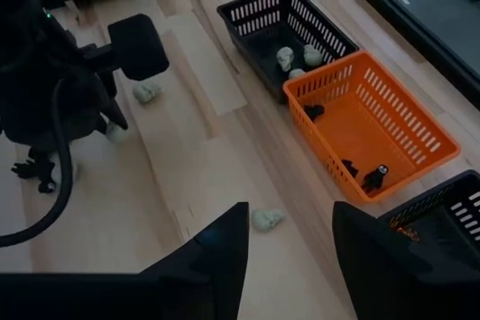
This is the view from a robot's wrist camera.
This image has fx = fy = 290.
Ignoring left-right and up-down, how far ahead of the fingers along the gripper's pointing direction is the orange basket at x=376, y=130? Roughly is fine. 25 centimetres
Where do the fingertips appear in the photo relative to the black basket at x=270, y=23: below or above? Below
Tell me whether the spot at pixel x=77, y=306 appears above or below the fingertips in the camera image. Below
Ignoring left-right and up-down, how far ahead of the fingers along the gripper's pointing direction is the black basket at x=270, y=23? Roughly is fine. 37 centimetres
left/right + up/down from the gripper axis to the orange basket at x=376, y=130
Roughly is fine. 13 centimetres to the right; 3 centimetres down
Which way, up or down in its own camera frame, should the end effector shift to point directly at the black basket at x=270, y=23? Up
